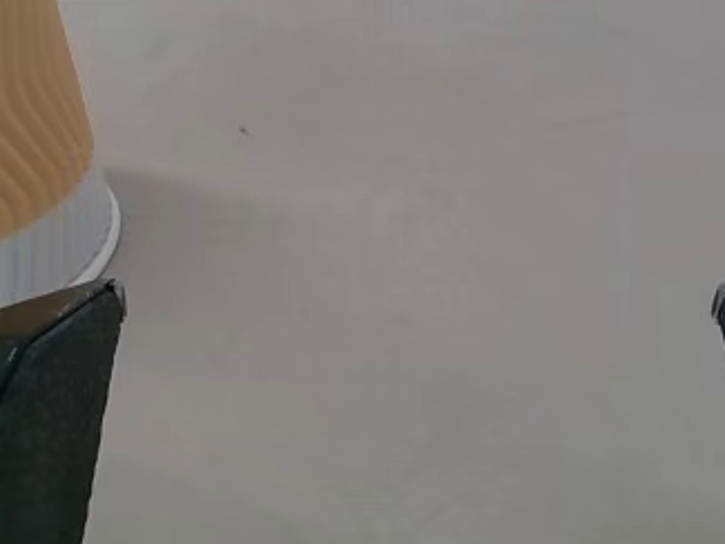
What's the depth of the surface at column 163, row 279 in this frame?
Approximately 17.3 cm
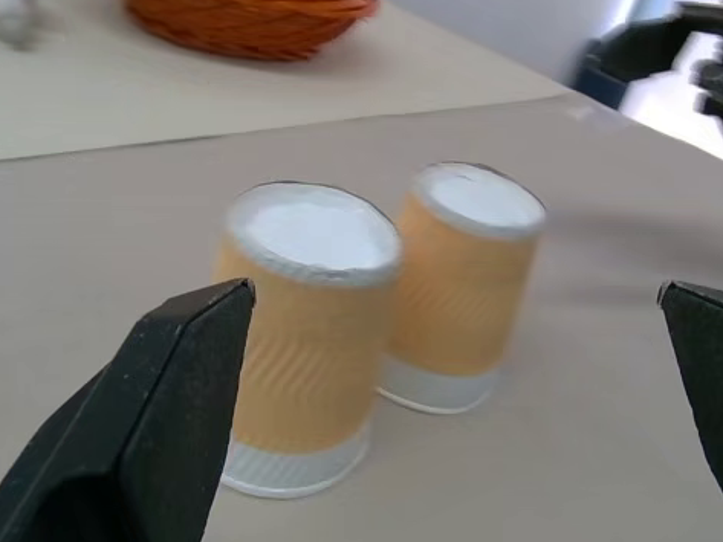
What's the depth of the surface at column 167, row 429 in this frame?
Approximately 7.0 cm
